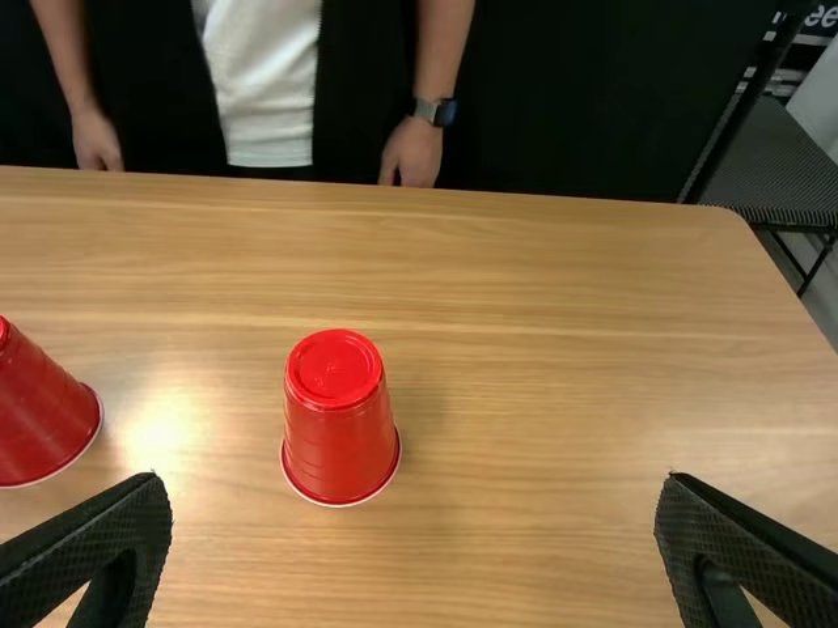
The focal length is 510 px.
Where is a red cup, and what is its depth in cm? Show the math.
Position in the image: (342, 450)
Edge pixels: (286, 418), (392, 418)
Apparent size = 392 − 286 = 106 px
Actual size ≈ 7.3 cm
Distance = focal length × actual size / apparent size = 510 × 7.3 / 106 = 35.1 cm
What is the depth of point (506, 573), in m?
0.358
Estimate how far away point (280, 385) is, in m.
0.449
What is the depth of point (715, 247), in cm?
62.3
